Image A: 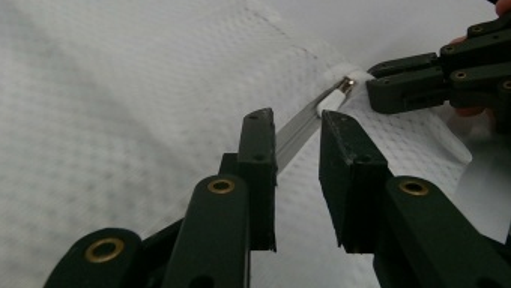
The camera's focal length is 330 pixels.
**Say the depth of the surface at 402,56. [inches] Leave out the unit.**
9.9

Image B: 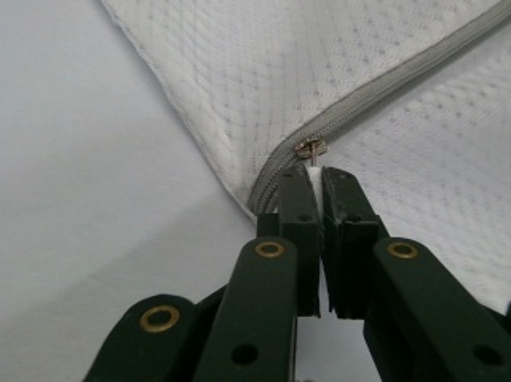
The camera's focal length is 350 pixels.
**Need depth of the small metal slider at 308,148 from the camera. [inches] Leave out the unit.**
4.9

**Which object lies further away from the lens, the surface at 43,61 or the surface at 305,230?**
surface at 43,61

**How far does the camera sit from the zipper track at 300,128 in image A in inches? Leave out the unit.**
7.1

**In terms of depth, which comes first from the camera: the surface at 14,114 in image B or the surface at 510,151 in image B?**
surface at 14,114 in image B

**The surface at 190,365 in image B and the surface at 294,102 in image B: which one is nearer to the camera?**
surface at 190,365 in image B

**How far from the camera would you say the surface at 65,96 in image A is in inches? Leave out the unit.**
6.1

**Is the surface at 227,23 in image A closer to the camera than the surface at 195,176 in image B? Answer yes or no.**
no

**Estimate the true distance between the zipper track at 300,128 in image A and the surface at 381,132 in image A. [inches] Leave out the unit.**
2.1

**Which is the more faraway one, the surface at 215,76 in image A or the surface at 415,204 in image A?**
surface at 215,76 in image A

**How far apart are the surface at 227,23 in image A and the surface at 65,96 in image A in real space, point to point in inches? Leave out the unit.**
4.4

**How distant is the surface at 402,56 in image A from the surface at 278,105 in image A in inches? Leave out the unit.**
5.2

